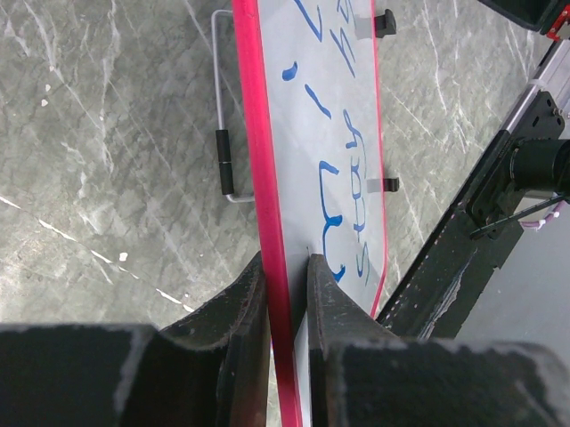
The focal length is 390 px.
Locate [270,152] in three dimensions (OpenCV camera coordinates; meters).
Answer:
(-0.004, -0.018, 0.112)

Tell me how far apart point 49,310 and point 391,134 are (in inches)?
13.41

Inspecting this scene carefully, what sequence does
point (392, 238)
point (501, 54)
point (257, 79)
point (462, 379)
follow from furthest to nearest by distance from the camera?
point (501, 54), point (392, 238), point (257, 79), point (462, 379)

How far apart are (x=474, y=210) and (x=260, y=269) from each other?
1.322 feet

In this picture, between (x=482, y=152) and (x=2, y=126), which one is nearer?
(x=2, y=126)

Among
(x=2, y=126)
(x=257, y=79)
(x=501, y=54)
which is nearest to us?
(x=257, y=79)

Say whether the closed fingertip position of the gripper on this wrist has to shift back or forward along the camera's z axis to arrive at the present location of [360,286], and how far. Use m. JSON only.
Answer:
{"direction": "forward", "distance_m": 0.097}

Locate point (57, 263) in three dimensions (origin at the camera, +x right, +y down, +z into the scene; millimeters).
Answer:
(-166, 37, 290)

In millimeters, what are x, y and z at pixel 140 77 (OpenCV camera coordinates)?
(-108, -102, 294)

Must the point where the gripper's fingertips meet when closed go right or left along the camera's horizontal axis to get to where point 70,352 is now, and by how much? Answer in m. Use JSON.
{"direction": "left", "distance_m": 0.022}

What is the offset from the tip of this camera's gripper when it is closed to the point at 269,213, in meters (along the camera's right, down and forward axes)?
(-0.008, -0.018, -0.035)

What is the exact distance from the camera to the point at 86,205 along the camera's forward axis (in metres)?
0.292

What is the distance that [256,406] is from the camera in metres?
0.091

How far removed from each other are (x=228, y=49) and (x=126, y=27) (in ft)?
0.248

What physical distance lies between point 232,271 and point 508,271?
1.265ft

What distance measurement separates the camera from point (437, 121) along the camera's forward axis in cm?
42.0

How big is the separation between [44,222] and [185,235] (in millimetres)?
99

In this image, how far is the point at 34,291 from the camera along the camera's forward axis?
286mm

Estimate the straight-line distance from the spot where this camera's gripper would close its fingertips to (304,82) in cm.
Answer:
6.8

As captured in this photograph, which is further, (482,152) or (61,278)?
(482,152)

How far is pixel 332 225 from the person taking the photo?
18.3cm

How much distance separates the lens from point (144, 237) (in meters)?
0.312

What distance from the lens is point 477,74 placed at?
435 mm

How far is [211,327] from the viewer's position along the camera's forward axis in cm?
7.8

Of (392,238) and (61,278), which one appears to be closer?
(61,278)

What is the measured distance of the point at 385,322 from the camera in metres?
0.427

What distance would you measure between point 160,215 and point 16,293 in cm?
11.1
